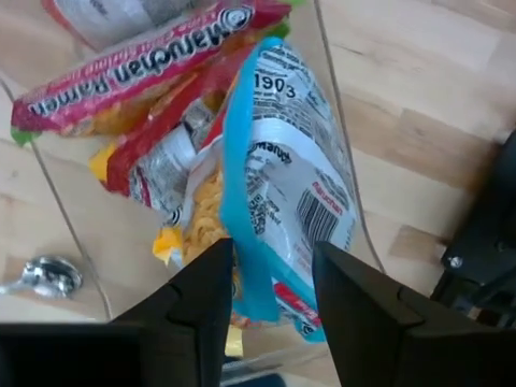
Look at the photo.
Which way would you flick the red Maruchan ramen packet at pixel <99, 98>, left or right from the camera's view, to shrink its gap to the snack packet at pixel <269, 195>?
right
A tray lid slides in from the camera's right side. Which is hidden first: the snack packet at pixel <269, 195> or the red Maruchan ramen packet at pixel <99, 98>?
the snack packet
